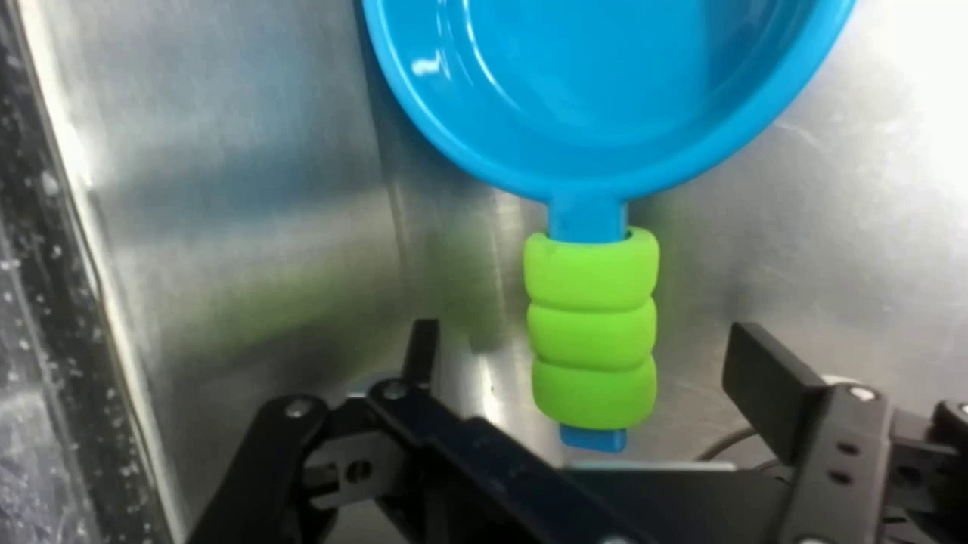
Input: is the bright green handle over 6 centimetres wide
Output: no
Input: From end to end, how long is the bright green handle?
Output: approx. 5.1 centimetres
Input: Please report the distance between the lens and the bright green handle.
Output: approx. 14.2 centimetres
